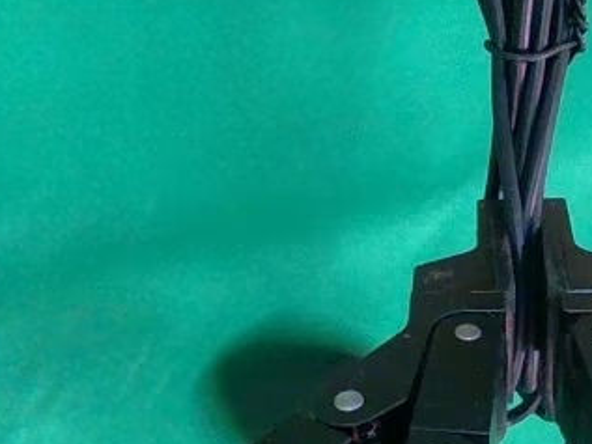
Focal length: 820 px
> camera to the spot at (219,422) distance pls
Approximately 12.4 in.
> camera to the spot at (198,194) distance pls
Approximately 12.6 in.
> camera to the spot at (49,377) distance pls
Approximately 12.0 in.
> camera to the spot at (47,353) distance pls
Approximately 12.0 in.
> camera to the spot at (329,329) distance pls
Approximately 12.8 in.
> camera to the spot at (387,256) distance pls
Approximately 13.1 in.
